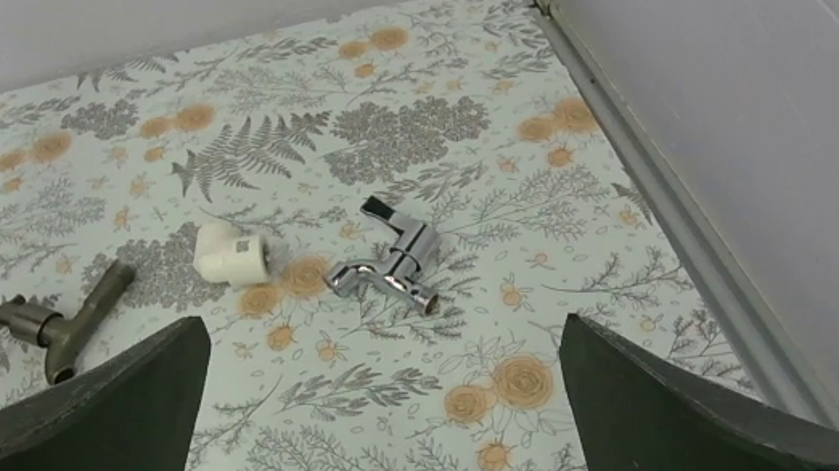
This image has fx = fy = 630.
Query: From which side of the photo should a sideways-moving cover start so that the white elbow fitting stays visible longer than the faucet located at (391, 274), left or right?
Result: right
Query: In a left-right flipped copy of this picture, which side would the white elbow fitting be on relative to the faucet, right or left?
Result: right
